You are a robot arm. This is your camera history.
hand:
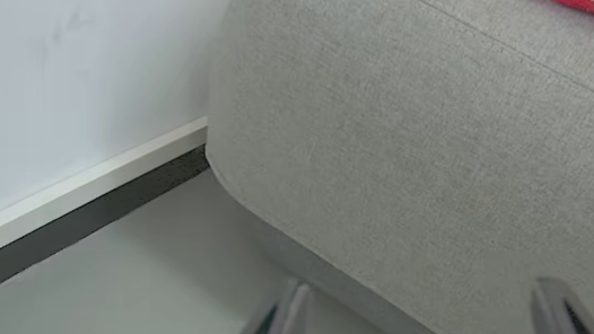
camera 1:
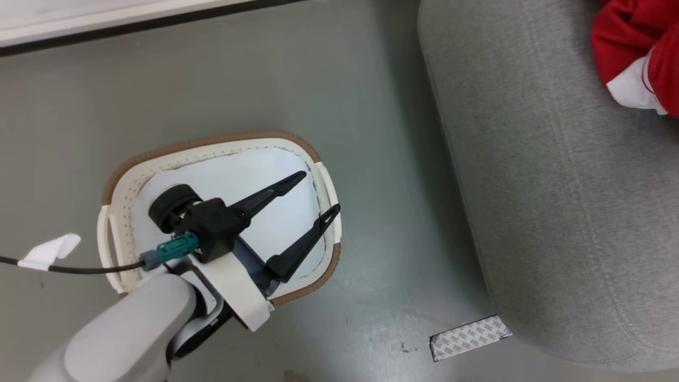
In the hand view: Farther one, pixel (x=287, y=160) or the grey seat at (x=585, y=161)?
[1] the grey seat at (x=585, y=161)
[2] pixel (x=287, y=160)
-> 2
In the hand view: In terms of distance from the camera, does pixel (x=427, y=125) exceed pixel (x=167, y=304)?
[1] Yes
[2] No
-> 2
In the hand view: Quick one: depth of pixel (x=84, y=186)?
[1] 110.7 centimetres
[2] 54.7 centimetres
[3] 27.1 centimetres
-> 2
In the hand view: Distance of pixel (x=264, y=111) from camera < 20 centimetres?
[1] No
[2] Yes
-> 1
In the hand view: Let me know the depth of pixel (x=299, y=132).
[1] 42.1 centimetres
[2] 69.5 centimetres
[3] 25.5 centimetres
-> 1
